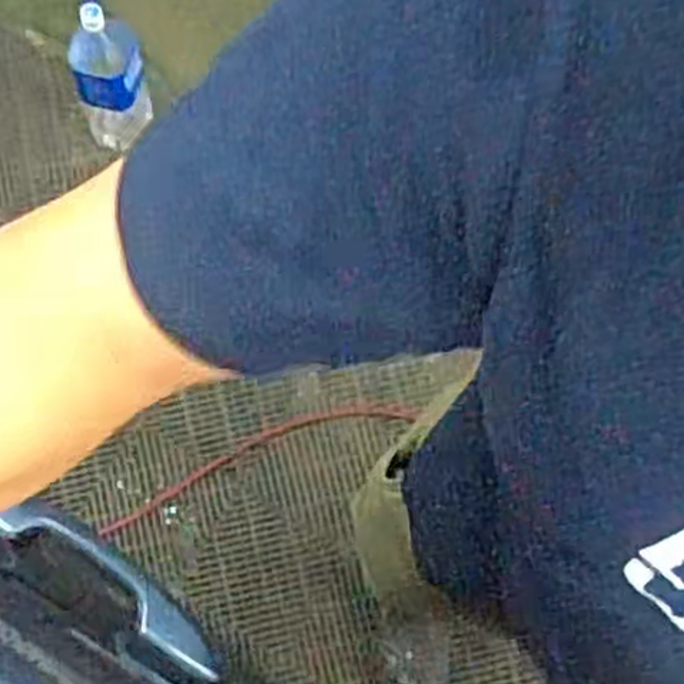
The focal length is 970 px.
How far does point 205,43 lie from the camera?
76.93 inches

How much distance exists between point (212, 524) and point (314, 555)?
17.3cm

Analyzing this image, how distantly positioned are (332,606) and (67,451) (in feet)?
3.826

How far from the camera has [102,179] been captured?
414mm

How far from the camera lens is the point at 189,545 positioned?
151.4 cm

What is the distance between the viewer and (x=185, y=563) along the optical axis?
1509 mm

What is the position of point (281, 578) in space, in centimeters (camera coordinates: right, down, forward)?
(-10.0, 38.5, 152.4)

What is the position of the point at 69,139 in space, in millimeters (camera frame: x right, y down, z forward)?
(-514, -372, 1821)

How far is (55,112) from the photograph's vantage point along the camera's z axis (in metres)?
1.839

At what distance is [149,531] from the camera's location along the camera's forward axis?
1513 mm

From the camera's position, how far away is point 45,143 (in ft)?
5.904

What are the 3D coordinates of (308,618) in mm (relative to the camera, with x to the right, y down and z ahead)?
(-56, 445, 1505)

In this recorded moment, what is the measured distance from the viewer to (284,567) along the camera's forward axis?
1.528m

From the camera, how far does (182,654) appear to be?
2.276ft
